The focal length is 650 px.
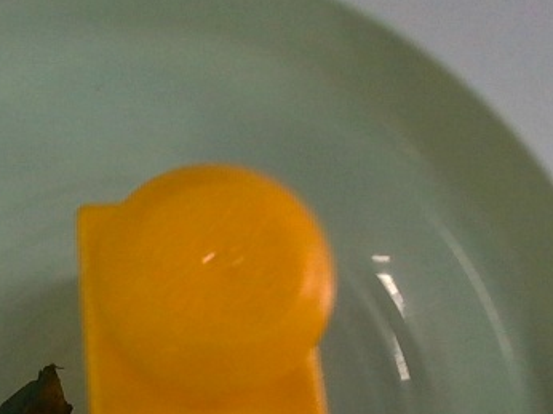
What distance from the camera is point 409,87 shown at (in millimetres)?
140

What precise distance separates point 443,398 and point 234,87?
0.078 metres

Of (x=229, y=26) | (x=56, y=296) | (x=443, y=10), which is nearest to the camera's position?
(x=56, y=296)

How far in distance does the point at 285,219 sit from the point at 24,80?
7.9 centimetres

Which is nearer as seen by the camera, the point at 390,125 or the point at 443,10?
the point at 390,125

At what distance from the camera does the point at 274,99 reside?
0.141 m

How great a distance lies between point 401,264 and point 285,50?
0.052 m

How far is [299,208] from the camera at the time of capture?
0.081 meters

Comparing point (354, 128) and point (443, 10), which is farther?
point (443, 10)

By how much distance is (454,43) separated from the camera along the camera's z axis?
171 mm

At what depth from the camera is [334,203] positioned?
0.138 meters

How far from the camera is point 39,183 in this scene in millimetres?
126

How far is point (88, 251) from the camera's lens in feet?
0.260

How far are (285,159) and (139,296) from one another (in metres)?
0.072

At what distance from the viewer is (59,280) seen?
12.0 centimetres

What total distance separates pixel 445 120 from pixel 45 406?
0.316ft

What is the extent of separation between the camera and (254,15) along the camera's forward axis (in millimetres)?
139

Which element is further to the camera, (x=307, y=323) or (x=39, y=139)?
(x=39, y=139)

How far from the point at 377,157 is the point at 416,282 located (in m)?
0.028

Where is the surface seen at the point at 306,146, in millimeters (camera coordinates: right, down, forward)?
(6, -13, 140)

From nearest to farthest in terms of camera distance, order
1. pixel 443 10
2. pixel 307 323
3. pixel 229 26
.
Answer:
pixel 307 323 → pixel 229 26 → pixel 443 10

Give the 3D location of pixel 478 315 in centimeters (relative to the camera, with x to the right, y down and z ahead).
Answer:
(4.2, 2.3, 13.3)

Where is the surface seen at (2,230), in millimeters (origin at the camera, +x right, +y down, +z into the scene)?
(-52, 5, 121)
